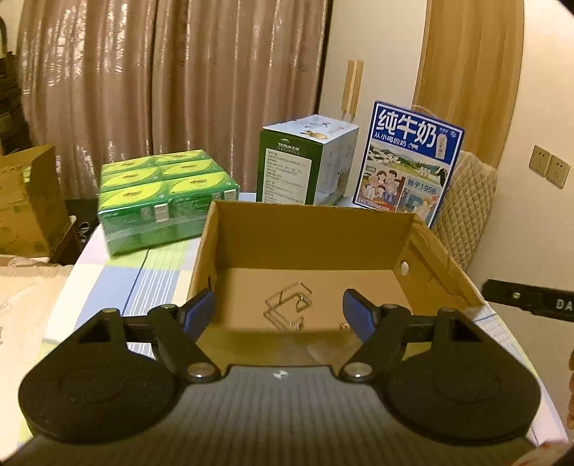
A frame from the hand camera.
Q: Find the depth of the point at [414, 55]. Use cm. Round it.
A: Approximately 55 centimeters.
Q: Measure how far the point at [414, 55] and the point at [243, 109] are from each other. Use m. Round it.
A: Best guess: 0.94 meters.
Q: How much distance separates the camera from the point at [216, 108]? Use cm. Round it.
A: Estimated at 128 centimeters.
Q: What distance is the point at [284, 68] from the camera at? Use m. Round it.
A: The point at [284, 68] sits about 1.21 meters away.
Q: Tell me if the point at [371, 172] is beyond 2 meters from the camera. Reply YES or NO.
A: NO
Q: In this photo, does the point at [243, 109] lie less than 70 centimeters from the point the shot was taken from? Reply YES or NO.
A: NO
